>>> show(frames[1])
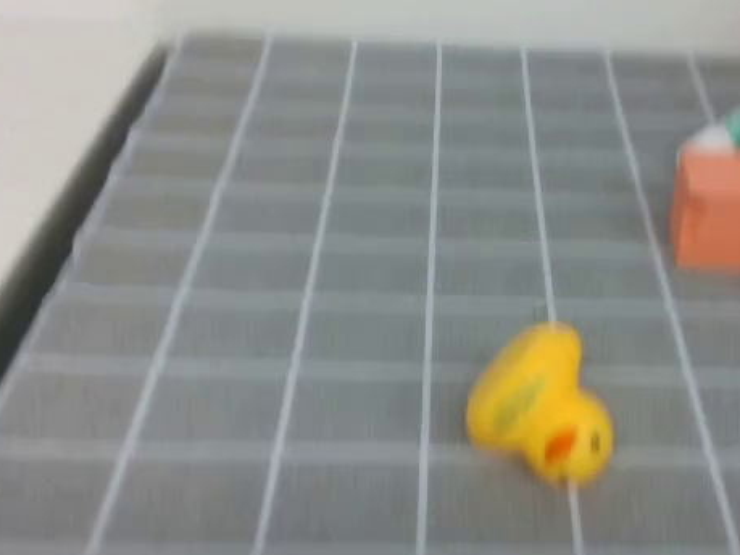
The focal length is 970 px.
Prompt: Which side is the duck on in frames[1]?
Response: right

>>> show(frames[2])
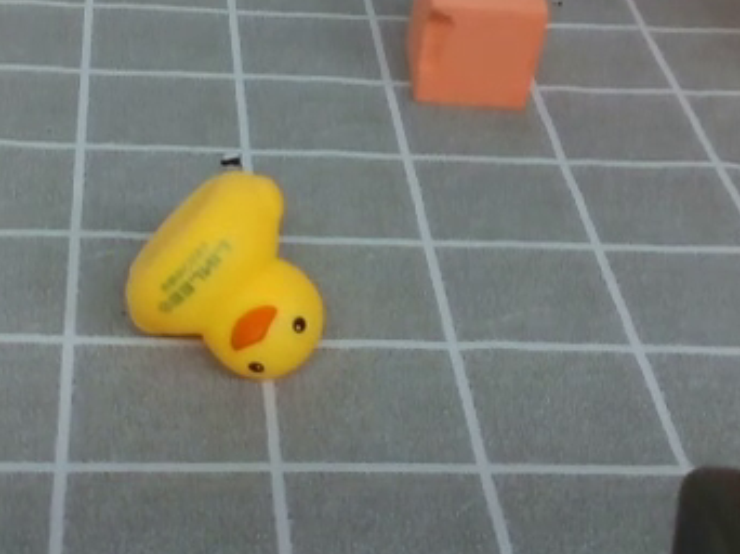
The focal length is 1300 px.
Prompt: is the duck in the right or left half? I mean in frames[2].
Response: left

